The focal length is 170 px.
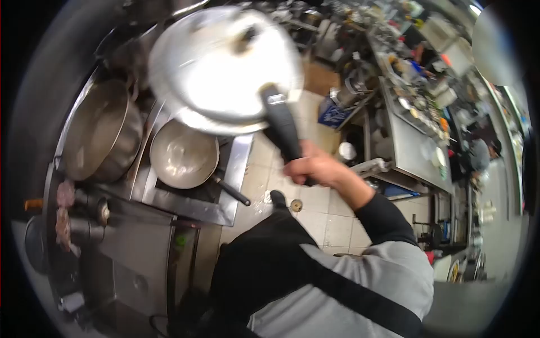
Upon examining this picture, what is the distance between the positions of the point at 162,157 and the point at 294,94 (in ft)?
2.04

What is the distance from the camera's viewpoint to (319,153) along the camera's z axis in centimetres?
29.9

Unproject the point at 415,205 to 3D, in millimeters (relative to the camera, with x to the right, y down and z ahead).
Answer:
(1863, 438, 1633)

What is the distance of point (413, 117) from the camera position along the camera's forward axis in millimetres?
777

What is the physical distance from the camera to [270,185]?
4.915ft

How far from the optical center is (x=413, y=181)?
38.73 inches

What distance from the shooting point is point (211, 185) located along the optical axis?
0.67 m

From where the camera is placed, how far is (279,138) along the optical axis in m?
0.28

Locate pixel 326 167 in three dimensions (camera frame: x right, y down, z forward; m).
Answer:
(0.093, -0.007, 0.284)

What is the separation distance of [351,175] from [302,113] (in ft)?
4.54

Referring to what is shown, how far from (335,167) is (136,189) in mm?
729

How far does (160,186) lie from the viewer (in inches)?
25.54

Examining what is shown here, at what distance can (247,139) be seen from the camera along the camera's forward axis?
742 mm

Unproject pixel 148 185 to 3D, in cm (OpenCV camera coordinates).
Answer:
(-54.2, 6.4, 62.8)

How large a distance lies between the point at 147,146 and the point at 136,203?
27.3cm

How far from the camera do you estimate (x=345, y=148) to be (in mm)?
1438
